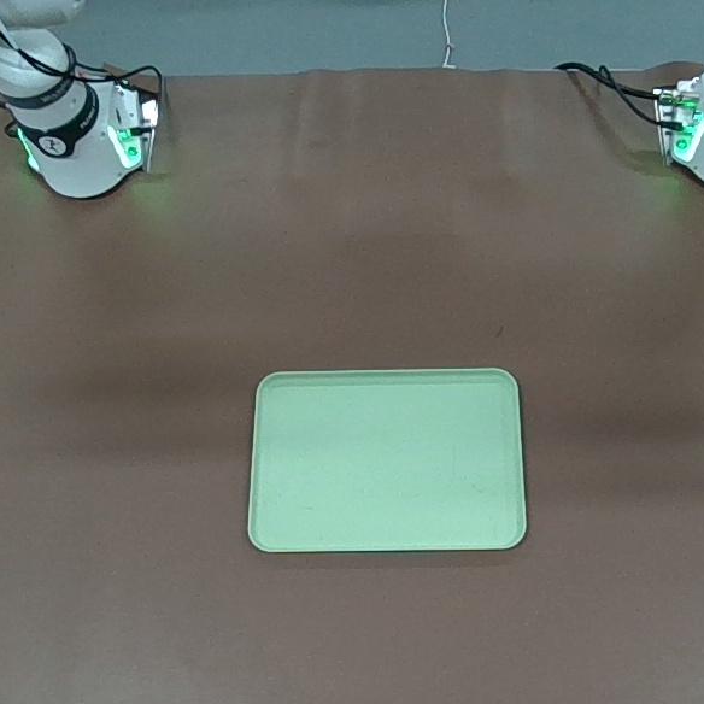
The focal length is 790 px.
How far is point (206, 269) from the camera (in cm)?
125.7
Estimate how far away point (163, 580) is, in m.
1.083
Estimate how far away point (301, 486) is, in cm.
112.1
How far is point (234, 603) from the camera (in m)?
1.069
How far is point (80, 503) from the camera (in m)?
1.123
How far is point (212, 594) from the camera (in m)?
1.073
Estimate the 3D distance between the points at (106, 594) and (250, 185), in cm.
68.9
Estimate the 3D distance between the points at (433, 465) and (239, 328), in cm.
36.9
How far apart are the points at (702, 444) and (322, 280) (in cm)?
61.8
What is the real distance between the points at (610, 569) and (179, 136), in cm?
99.3
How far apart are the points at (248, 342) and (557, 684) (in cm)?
65.9
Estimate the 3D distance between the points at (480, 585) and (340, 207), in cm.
64.0
